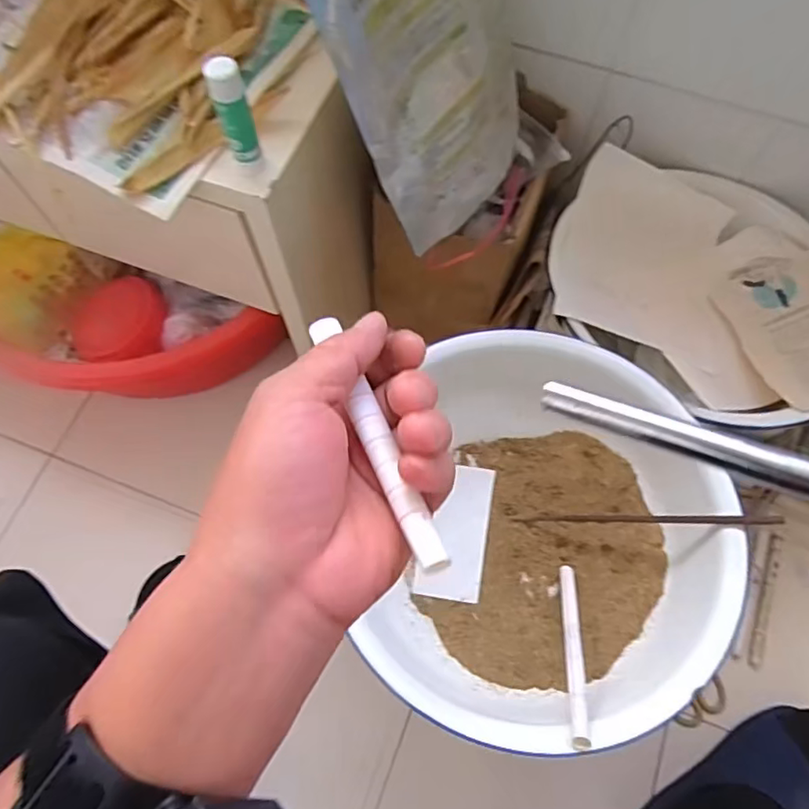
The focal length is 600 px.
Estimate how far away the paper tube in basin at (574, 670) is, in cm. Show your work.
Opposite edges: (565, 564), (583, 751)
Actual span ≈ 15.6 cm
Span in pixels = sqrt((583 - 565)^2 + (751 - 564)^2) = 188 px
Depth = focal length * actual span / span in pixels = 600 * 15.6 / 188 = 49.8 cm
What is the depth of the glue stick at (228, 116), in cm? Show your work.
Opposite edges: (217, 56), (247, 165)
Actual span ≈ 8.7 cm
Span in pixels = sqrt((247 - 217)^2 + (165 - 56)^2) = 113 px
Depth = focal length * actual span / span in pixels = 600 * 8.7 / 113 = 46.2 cm
